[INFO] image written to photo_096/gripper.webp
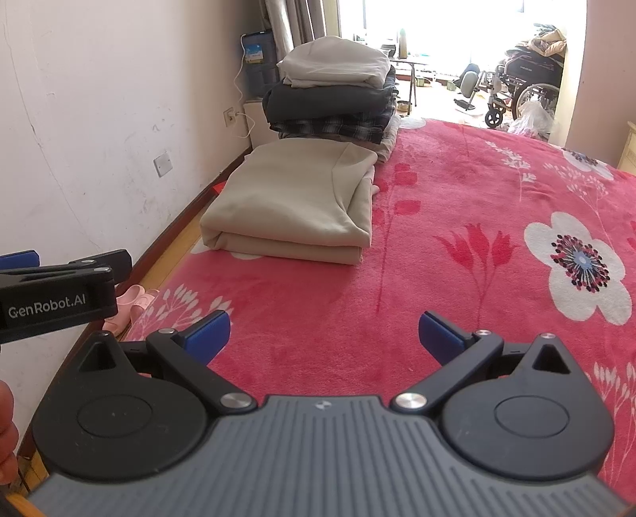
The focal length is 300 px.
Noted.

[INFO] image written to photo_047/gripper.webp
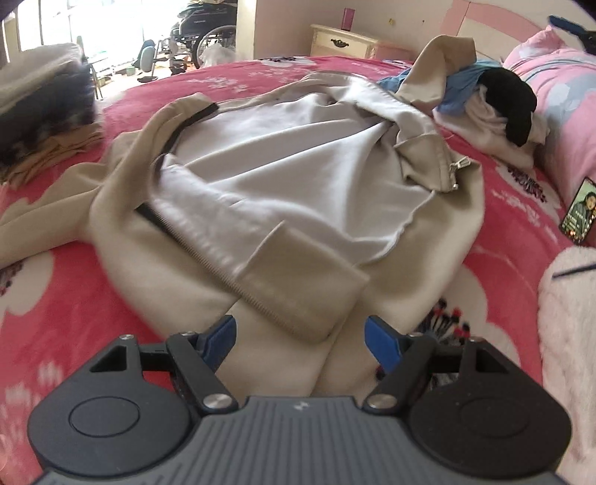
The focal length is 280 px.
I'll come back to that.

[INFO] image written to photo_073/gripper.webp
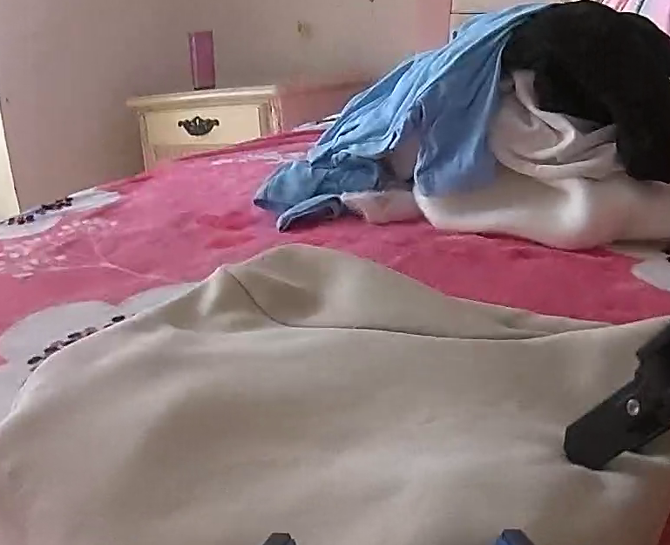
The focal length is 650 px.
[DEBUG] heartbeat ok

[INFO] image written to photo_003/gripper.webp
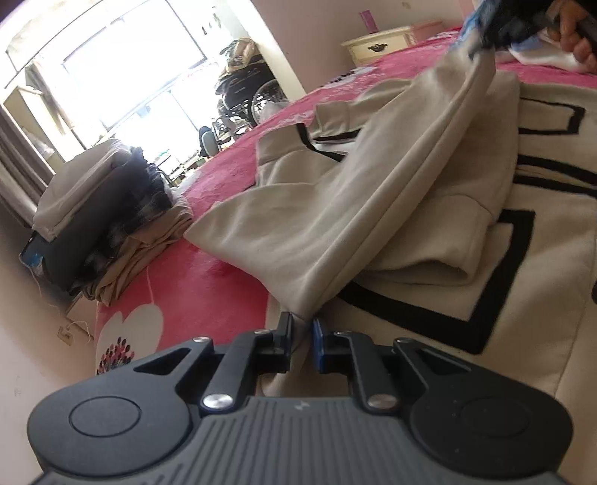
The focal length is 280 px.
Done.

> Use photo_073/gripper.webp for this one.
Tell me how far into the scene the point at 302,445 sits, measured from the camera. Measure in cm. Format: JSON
{"estimate_cm": 20}
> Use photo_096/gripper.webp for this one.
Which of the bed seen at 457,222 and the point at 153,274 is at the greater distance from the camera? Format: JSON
{"estimate": "point at 153,274"}
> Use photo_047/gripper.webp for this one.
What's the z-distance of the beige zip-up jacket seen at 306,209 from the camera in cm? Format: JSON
{"estimate_cm": 29}
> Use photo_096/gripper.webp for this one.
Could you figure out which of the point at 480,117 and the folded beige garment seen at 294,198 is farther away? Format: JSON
{"estimate": "point at 480,117"}
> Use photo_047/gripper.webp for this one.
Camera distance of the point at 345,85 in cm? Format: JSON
{"estimate_cm": 51}
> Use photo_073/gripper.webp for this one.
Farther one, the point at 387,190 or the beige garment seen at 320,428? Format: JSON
{"estimate": "point at 387,190"}
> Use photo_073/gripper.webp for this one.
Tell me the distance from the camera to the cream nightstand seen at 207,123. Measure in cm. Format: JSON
{"estimate_cm": 163}
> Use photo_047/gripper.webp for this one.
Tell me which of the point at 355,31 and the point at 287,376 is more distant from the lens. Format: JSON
{"estimate": "point at 355,31"}
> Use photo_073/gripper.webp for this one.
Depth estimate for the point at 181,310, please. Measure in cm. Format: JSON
{"estimate_cm": 32}
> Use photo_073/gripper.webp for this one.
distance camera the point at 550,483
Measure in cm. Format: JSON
{"estimate_cm": 17}
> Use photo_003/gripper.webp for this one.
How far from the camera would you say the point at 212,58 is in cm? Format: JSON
{"estimate_cm": 248}
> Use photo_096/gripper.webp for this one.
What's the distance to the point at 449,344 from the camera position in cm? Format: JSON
{"estimate_cm": 10}
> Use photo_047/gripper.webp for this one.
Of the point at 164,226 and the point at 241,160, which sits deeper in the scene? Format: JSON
{"estimate": "point at 241,160"}
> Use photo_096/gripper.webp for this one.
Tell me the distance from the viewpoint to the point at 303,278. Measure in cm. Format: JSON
{"estimate_cm": 38}
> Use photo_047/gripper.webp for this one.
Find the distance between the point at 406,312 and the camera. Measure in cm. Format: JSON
{"estimate_cm": 24}
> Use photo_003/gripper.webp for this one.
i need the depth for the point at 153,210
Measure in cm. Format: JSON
{"estimate_cm": 38}
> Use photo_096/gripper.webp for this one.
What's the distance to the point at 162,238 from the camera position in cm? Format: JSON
{"estimate_cm": 114}
